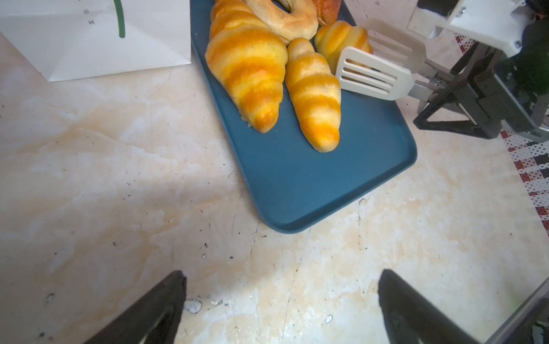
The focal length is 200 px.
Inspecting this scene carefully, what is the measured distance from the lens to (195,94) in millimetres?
203

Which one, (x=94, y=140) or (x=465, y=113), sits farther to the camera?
(x=465, y=113)

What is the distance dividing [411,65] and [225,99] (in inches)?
9.43

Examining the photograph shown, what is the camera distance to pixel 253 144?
20.8 centimetres

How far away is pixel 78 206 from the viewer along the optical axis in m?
0.148

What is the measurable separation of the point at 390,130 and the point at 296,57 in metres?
0.178

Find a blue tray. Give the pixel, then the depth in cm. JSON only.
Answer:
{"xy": [300, 183], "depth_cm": 21.6}

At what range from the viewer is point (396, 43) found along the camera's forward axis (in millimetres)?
257

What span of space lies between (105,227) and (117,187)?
0.092 ft

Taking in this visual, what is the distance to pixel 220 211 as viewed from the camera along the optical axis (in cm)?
18.2

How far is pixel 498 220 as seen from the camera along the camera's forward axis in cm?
34.8

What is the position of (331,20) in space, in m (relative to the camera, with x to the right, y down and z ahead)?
(0.084, -0.207, 0.284)

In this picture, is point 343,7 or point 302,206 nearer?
point 302,206

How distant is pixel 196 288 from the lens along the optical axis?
160mm

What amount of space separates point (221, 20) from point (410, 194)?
1.014 feet

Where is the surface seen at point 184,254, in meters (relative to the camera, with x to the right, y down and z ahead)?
(-0.072, 0.061, 0.163)

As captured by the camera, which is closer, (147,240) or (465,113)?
(147,240)

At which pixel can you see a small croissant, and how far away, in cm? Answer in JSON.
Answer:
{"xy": [340, 36], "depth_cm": 24.1}

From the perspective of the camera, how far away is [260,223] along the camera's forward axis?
0.630 feet
